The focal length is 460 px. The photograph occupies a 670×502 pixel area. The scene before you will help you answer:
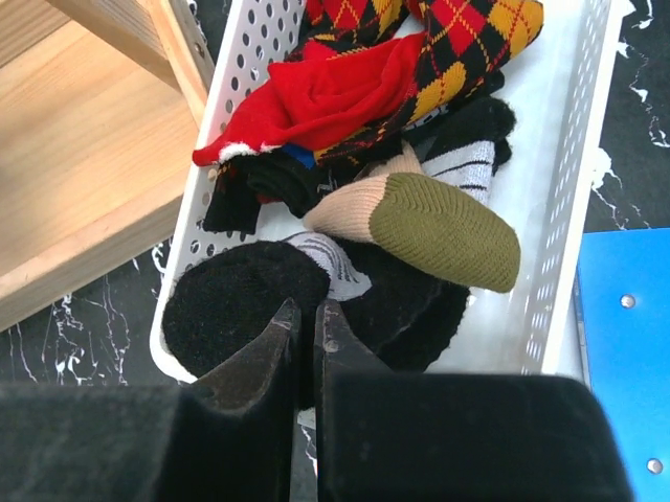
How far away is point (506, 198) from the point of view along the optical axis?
278mm

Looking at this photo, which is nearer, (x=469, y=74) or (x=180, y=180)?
(x=469, y=74)

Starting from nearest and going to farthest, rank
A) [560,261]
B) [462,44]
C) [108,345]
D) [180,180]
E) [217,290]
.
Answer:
[217,290]
[560,261]
[462,44]
[180,180]
[108,345]

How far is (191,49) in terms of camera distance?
0.319 meters

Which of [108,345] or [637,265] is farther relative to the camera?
[108,345]

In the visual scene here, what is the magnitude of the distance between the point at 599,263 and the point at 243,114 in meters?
0.215

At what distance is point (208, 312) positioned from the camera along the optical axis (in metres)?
0.152

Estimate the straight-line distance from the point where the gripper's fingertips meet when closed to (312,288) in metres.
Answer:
0.007

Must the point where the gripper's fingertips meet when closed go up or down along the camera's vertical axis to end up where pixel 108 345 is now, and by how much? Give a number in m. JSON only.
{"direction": "down", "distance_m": 0.057}

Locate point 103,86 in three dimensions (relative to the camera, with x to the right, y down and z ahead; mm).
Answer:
(-197, -140, 383)

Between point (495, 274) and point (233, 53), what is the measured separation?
0.671 ft

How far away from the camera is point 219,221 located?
263 millimetres

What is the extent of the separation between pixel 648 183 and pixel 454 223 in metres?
0.195

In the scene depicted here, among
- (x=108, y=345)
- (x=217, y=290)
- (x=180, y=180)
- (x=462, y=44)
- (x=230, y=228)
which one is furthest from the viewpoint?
(x=108, y=345)

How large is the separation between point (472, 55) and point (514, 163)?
0.070m

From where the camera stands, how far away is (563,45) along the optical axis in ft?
0.915

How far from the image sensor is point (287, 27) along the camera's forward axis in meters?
0.320

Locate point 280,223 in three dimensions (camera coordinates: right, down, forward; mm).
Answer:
(-39, -19, 321)

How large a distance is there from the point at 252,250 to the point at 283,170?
0.328 ft

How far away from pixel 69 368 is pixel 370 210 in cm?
32.6

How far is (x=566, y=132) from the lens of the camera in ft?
0.855

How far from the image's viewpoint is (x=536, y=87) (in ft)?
0.921

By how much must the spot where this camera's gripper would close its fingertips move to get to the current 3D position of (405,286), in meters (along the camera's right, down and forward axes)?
(0.037, -0.005, 0.035)

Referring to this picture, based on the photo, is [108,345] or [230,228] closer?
[230,228]

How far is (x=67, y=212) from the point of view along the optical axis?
379 mm

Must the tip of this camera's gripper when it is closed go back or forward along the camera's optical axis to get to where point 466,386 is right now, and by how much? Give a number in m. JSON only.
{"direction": "back", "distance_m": 0.115}

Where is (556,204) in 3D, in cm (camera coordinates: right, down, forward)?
(12.4, -2.6, 25.3)
